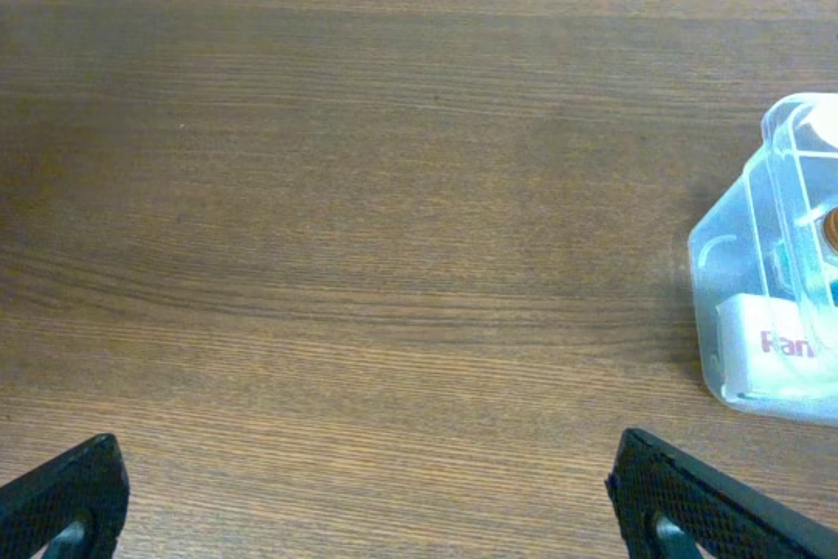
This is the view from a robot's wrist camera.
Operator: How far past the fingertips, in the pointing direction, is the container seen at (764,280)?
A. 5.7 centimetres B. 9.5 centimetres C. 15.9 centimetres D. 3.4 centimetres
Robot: C. 15.9 centimetres
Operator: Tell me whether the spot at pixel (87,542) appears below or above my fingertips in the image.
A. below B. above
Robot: A. below
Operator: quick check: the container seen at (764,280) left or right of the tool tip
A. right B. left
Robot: A. right
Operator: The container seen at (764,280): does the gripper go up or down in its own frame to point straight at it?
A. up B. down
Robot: B. down
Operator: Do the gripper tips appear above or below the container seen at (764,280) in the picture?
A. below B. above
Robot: A. below
